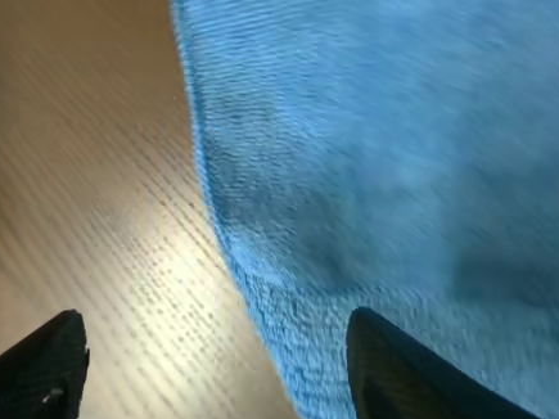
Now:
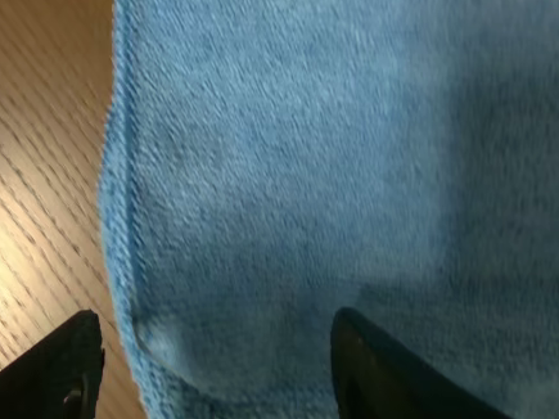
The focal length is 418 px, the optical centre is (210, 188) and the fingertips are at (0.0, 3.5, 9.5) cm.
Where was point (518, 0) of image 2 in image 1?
out of view
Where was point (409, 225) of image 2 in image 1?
[433, 132]
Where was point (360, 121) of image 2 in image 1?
[369, 58]
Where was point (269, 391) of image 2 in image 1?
[338, 288]
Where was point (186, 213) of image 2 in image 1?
[249, 157]
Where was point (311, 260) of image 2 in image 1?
[357, 178]
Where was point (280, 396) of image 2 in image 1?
[352, 295]
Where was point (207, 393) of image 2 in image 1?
[286, 291]
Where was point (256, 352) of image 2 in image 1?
[318, 255]
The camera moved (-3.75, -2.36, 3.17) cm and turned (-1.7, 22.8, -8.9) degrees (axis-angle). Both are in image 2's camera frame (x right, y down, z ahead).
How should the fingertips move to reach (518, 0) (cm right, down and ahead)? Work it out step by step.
Match in image 1: out of view, so can't triangulate
Estimated depth ≈ 12.1 cm
Right of the camera = (x - centre x) × depth / focal length = (518 - 210) × 12.1 / 418 = 8.9 cm
Down from the camera = (y - centre y) × depth / focal length = (0 - 188) × 12.1 / 418 = -5.4 cm
From the fingertips = (right, down, depth) - fingertips = (8.9, -5.4, 12.1) - (0.0, 3.5, 9.5) = (8.9, -8.9, 2.6) cm
Between the fingers? no
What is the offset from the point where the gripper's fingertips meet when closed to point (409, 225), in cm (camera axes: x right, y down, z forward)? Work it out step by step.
Match in image 1: (433, 132)
Lens distortion: small
Corrected for the turn = (433, 132) rotated by (1.7, -22.8, 8.9) degrees = (256, 146)
Disparity in x = 256 - 409 = -153 px
Pixels from centre = 256 - 210 = 46 px
Depth = (focal length × move right - pixels from centre × move ahead) / disparity = (418 × (-3.75) - 46 × 3.17) / (-153) = (-1567.5 - 145.82) / (-153) = -1713.32 / (-153) = 11.2 cm
Right of the camera = (x - centre x) × depth / focal length = (409 - 210) × 11.2 / 418 = 5.3 cm
Down from the camera = (y - centre y) × depth / focal length = (225 - 188) × 11.2 / 418 = 1.0 cm
From the fingertips = (right, down, depth) - fingertips = (5.3, 1.0, 11.2) - (0.0, 3.5, 9.5) = (5.3, -2.5, 1.7) cm
Between the fingers? no
